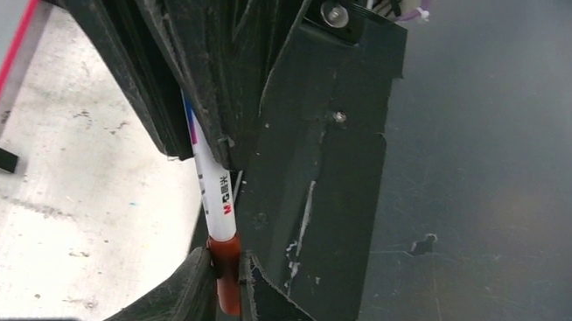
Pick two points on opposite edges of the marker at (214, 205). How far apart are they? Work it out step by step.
Actual size: about 1.0 cm
Edge pixels: (203, 207), (233, 202)
Size in the image = sqrt((233 - 203)^2 + (207 - 202)^2) = 30 px
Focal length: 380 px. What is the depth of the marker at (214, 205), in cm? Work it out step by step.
Distance from the camera = focal length * actual size / size in the image = 380 * 1.0 / 30 = 12.7 cm
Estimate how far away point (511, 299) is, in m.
0.40
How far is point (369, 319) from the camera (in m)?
0.34
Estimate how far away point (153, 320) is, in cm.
7.8
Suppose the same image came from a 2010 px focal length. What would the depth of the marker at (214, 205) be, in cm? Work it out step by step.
Distance from the camera = focal length * actual size / size in the image = 2010 * 1.0 / 30 = 67.0 cm
